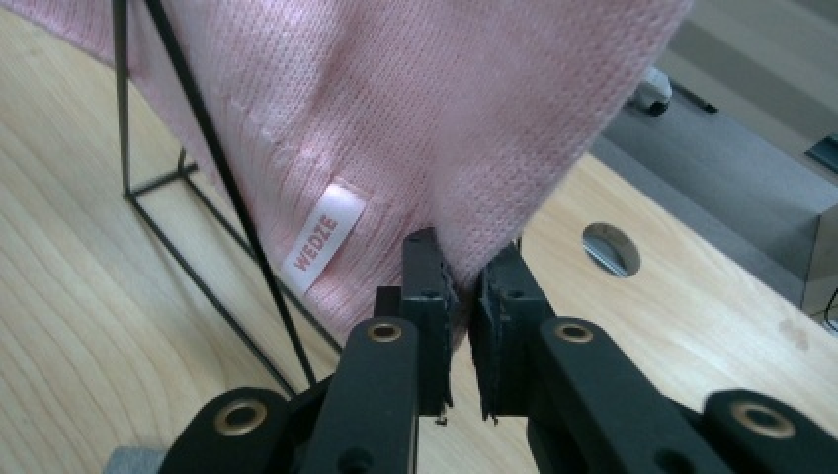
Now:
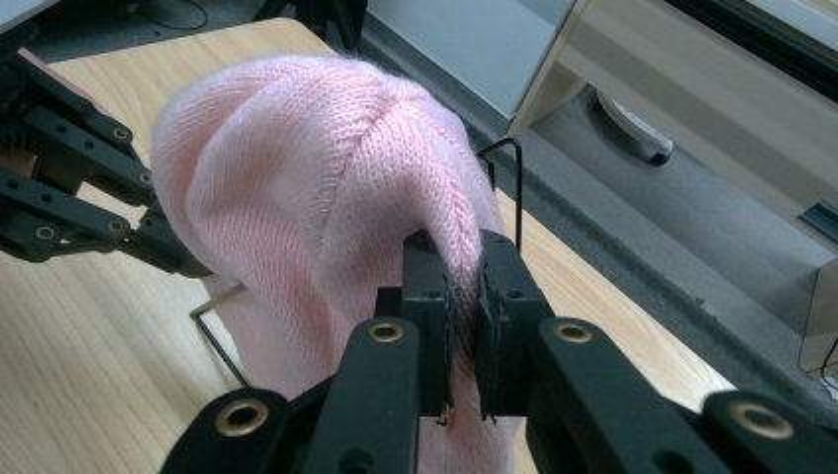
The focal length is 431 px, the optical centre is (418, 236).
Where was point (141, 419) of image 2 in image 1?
[58, 309]
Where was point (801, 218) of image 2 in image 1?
[808, 153]
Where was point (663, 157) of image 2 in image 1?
[661, 105]
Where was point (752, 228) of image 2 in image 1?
[752, 176]
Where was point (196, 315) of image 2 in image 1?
[132, 194]
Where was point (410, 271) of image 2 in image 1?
on the gripper
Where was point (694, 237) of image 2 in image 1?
[694, 186]
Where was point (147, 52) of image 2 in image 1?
out of view
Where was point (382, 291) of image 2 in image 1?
on the gripper
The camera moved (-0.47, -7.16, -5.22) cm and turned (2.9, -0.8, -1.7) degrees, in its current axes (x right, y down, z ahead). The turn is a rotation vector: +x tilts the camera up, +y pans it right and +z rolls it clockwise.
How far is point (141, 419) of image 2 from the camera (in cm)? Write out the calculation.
Same point in image 1: (58, 309)
Lens distortion: small
Corrected for the turn = (58, 309) rotated by (-2.9, 0.8, 1.7) degrees = (63, 320)
Disparity in y = 320 - 419 = -99 px
Pixels from centre = 320 - 236 = 84 px
Depth = (focal length · move down - pixels from centre · move ahead) / disparity = (431 · (-7.16) - 84 · (-5.22)) / (-99) = (-3085.96 - (-438.48)) / (-99) = -2647.48 / (-99) = 26.7 cm
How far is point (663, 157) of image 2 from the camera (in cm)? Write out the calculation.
Same point in image 1: (661, 105)
Lens distortion: small
Corrected for the turn = (661, 105) rotated by (-2.9, 0.8, 1.7) degrees = (669, 135)
Disparity in y = 135 - 157 = -22 px
Pixels from centre = 135 - 236 = -101 px
Depth = (focal length · move down - pixels from centre · move ahead) / disparity = (431 · (-7.16) - (-101) · (-5.22)) / (-22) = (-3085.96 - 527.22) / (-22) = -3613.18 / (-22) = 164.2 cm
